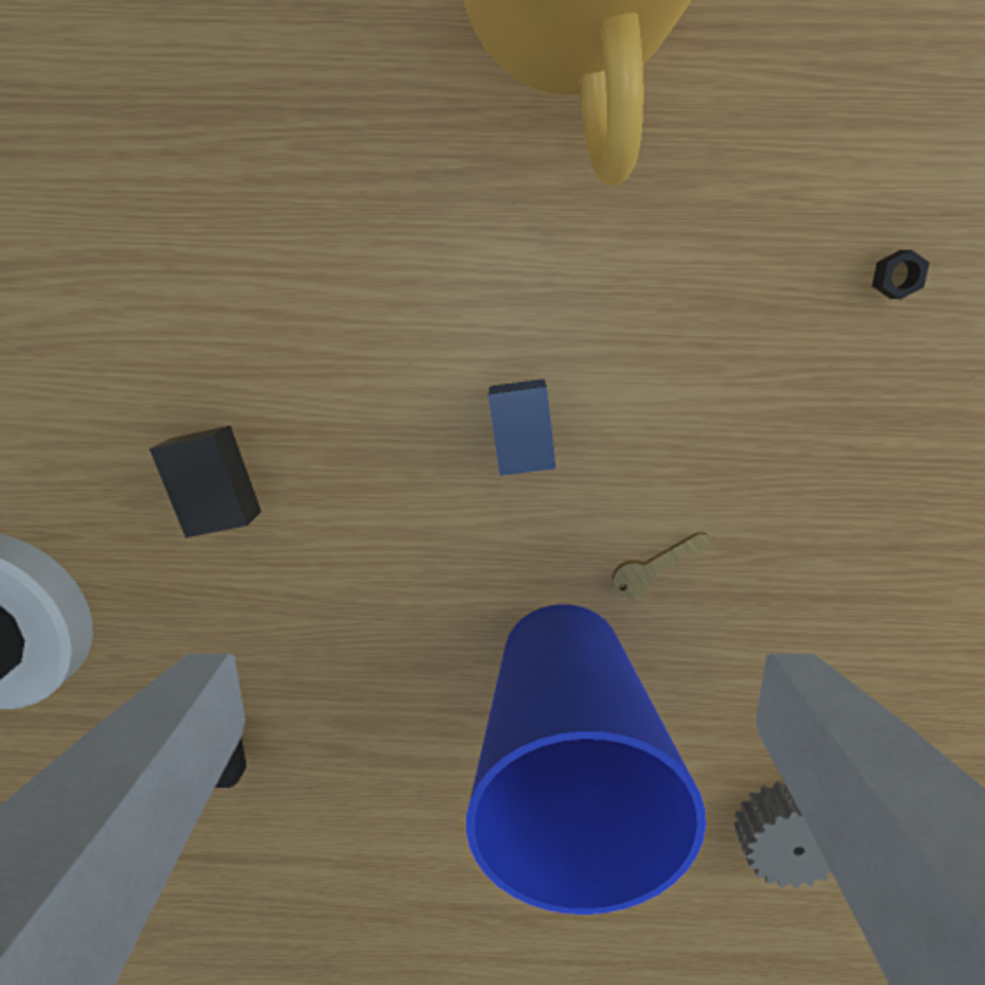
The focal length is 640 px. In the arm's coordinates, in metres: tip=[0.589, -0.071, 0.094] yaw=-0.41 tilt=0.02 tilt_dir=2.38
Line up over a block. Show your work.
Block: at (521, 426)
Where the gripper would land: (505, 445)
Error right in the image ≈ 0.006 m
Error up in the image ≈ 0.008 m
Image right, in the arm's axes = (cos(yaw), sin(yaw)) = (cos(-0.41), sin(-0.41)) = (0.917, -0.399)
Image up, in the arm's axes = (-sin(yaw), cos(yaw)) = (0.399, 0.917)
Move = error right · image right + error up · image up = 0.006 · (0.917, -0.399) + 0.008 · (0.399, 0.917) = (0.009, 0.005) m
Target = tip + move = (0.589, -0.071) + (0.009, 0.005) = (0.598, -0.066) m
Distance to move = √(0.009² + 0.005²) = 0.010 m
Lined up already (within 0.02 m)? 0.010 < 0.02, so yes
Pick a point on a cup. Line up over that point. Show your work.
Cup: at (579, 792)
Where the gripper would land: (505, 445)
Error right in the image ≈ 0.033 m
Error up in the image ≈ -0.147 m
Image right, in the arm's axes = (cos(yaw), sin(yaw)) = (cos(-0.41), sin(-0.41)) = (0.917, -0.399)
Image up, in the arm's axes = (-sin(yaw), cos(yaw)) = (0.399, 0.917)
Move = error right · image right + error up · image up = 0.033 · (0.917, -0.399) + (-0.147) · (0.399, 0.917) = (-0.028, -0.148) m
Target = tip + move = (0.589, -0.071) + (-0.028, -0.148) = (0.561, -0.219) m
Distance to move = √((-0.028)² + (-0.148)²) = 0.151 m
Lined up already (within 0.02 m)? 0.151 ≥ 0.02, so no
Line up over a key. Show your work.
Key: at (646, 570)
Where the gripper would land: (505, 445)
Error right in the image ≈ 0.067 m
Error up in the image ≈ -0.066 m
Image right, in the arm's axes = (cos(yaw), sin(yaw)) = (cos(-0.41), sin(-0.41)) = (0.917, -0.399)
Image up, in the arm's axes = (-sin(yaw), cos(yaw)) = (0.399, 0.917)
Move = error right · image right + error up · image up = 0.067 · (0.917, -0.399) + (-0.066) · (0.399, 0.917) = (0.035, -0.087) m
Target = tip + move = (0.589, -0.071) + (0.035, -0.087) = (0.624, -0.158) m
Distance to move = √(0.035² + (-0.087)²) = 0.094 m
Lined up already (within 0.02 m)? 0.094 ≥ 0.02, so no
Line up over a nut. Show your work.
Nut: at (910, 282)
Where the gripper would land: (505, 445)
Error right in the image ≈ 0.161 m
Error up in the image ≈ 0.063 m
Image right, in the arm's axes = (cos(yaw), sin(yaw)) = (cos(-0.41), sin(-0.41)) = (0.917, -0.399)
Image up, in the arm's axes = (-sin(yaw), cos(yaw)) = (0.399, 0.917)
Move = error right · image right + error up · image up = 0.161 · (0.917, -0.399) + 0.063 · (0.399, 0.917) = (0.173, -0.006) m
Target = tip + move = (0.589, -0.071) + (0.173, -0.006) = (0.762, -0.077) m
Distance to move = √(0.173² + (-0.006)²) = 0.173 m
Lined up already (within 0.02 m)? 0.173 ≥ 0.02, so no
